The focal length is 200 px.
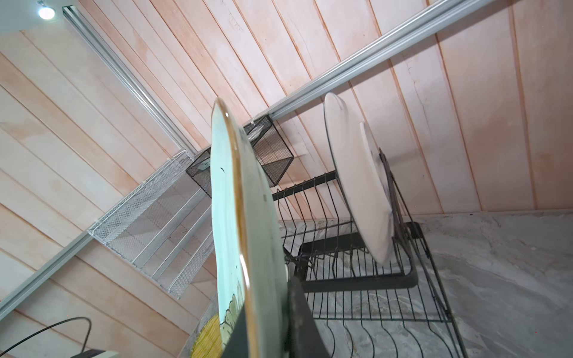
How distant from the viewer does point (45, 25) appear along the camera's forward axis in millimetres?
592

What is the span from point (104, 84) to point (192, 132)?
0.982 feet

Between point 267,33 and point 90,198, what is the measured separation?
66.5cm

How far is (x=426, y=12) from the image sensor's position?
0.273 m

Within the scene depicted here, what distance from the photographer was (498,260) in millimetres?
341

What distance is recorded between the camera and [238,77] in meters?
0.532

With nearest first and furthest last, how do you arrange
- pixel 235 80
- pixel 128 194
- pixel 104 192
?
pixel 235 80 < pixel 128 194 < pixel 104 192

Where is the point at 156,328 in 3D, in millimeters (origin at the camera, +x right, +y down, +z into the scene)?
(-382, 474, 663)

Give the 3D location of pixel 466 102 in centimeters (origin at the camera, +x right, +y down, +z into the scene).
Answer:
(32.9, -11.7, 33.9)

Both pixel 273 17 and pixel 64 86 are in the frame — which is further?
pixel 64 86

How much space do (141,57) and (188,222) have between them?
531 mm

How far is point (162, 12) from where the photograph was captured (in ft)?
1.689

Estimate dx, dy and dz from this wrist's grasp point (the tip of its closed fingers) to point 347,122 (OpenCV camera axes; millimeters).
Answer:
(75, -100, 103)

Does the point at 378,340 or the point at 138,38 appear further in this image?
the point at 138,38

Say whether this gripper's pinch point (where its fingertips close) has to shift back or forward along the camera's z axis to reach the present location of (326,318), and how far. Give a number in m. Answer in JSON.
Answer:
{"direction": "back", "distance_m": 0.023}

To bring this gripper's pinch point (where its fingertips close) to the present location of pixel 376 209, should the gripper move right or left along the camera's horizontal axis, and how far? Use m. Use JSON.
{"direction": "right", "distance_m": 0.098}

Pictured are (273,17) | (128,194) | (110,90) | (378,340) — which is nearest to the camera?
(378,340)

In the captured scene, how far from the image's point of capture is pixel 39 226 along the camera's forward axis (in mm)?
528

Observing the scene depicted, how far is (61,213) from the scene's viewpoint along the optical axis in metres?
0.559

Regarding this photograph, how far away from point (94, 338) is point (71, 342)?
48mm

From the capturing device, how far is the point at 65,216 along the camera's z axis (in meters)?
0.564

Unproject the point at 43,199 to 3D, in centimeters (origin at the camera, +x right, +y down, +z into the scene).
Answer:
(-62.0, 6.1, 54.1)

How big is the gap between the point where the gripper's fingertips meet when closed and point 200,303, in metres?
0.829

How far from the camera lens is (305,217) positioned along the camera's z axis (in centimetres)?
75.1

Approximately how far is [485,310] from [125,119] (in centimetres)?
99.8

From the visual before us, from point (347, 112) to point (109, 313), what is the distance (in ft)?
2.669
